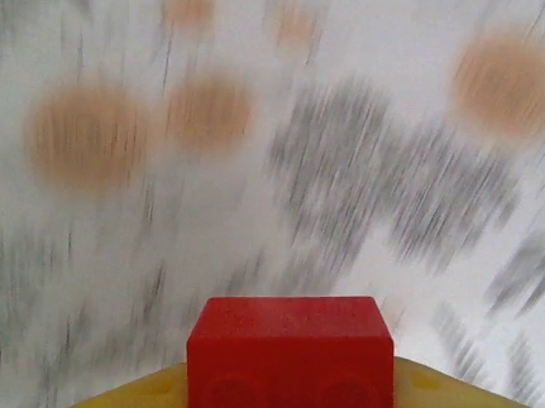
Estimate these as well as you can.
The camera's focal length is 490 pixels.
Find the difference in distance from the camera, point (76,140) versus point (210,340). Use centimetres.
The depth gap between point (210,340) and the farther point (76,140) is 8.7 cm.
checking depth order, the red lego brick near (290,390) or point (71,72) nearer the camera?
Out of the red lego brick near (290,390) and point (71,72), closest to the camera is the red lego brick near (290,390).
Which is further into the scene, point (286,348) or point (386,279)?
Comparing point (386,279) and point (286,348), the more distant object is point (386,279).
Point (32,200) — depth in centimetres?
The distance from the camera to point (32,200) is 16.3 cm.
